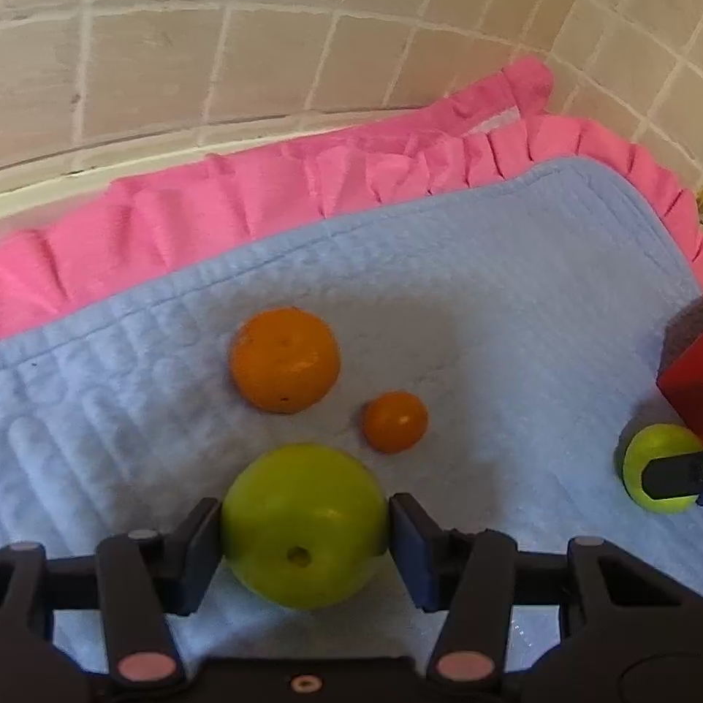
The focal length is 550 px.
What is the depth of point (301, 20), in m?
0.254
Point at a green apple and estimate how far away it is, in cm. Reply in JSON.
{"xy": [305, 514], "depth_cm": 13.4}
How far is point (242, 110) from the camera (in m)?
0.284
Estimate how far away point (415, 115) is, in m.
0.356
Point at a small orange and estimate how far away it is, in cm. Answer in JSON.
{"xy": [285, 356], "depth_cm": 20.0}
